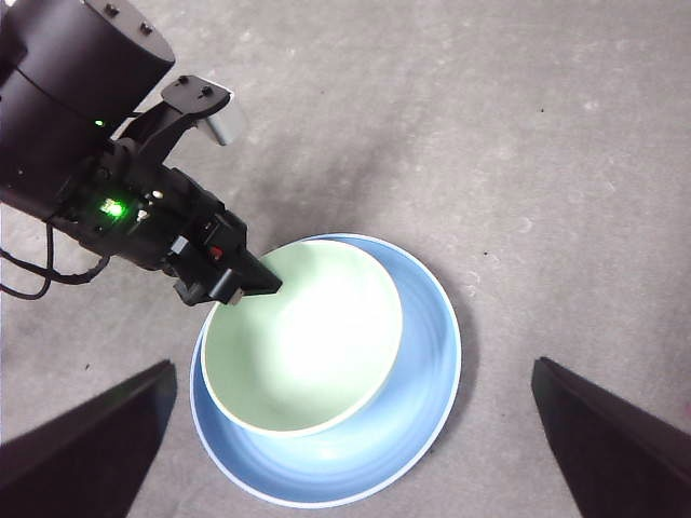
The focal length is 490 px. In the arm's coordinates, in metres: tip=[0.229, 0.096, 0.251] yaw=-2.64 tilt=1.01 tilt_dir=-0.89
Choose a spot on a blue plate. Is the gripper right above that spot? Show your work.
Blue plate: pixel (337, 466)
Where the gripper would land: (454, 510)
Error right in the picture ≈ -0.075 m
Error up in the picture ≈ 0.028 m
Picture right, in the arm's axes = (cos(yaw), sin(yaw)) = (cos(-2.64), sin(-2.64)) = (-0.877, -0.481)
Picture up, in the arm's axes = (-sin(yaw), cos(yaw)) = (0.481, -0.877)
Move = error right · picture right + error up · picture up = -0.075 · (-0.877, -0.481) + 0.028 · (0.481, -0.877) = (0.079, 0.012) m
Target = tip + move = (0.229, 0.096) + (0.079, 0.012) = (0.308, 0.108) m
Distance to move = √(0.079² + 0.012²) = 0.080 m
Lined up (within 0.02 m)? 0.080 ≥ 0.02, so no
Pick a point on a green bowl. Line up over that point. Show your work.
Green bowl: pixel (296, 358)
Where the gripper would land: (454, 510)
Error right in the picture ≈ -0.101 m
Error up in the picture ≈ 0.100 m
Picture right, in the arm's axes = (cos(yaw), sin(yaw)) = (cos(-2.64), sin(-2.64)) = (-0.877, -0.481)
Picture up, in the arm's axes = (-sin(yaw), cos(yaw)) = (0.481, -0.877)
Move = error right · picture right + error up · picture up = -0.101 · (-0.877, -0.481) + 0.100 · (0.481, -0.877) = (0.137, -0.039) m
Target = tip + move = (0.229, 0.096) + (0.137, -0.039) = (0.366, 0.057) m
Distance to move = √(0.137² + (-0.039)²) = 0.142 m
Already lined up (within 0.02 m)? 0.142 ≥ 0.02, so no
